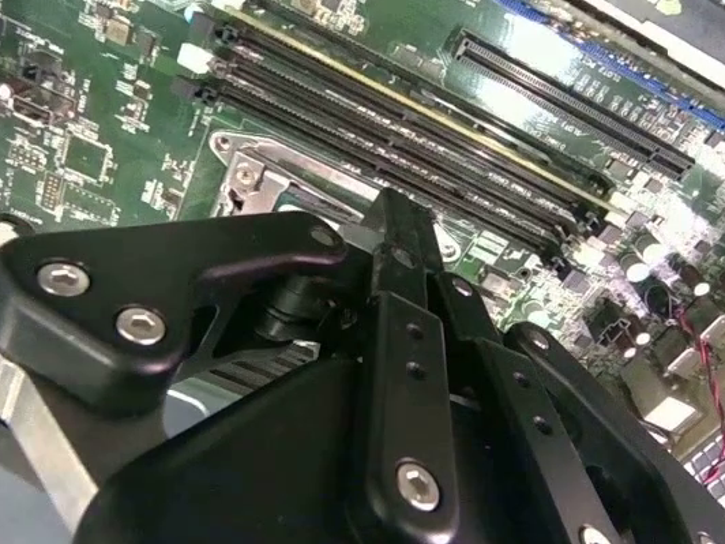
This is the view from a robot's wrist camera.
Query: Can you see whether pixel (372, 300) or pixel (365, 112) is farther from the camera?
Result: Pixel (365, 112) is farther.
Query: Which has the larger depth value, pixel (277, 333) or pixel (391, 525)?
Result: It would be pixel (277, 333).
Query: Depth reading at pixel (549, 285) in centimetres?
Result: The camera is 22.0 cm from pixel (549, 285).
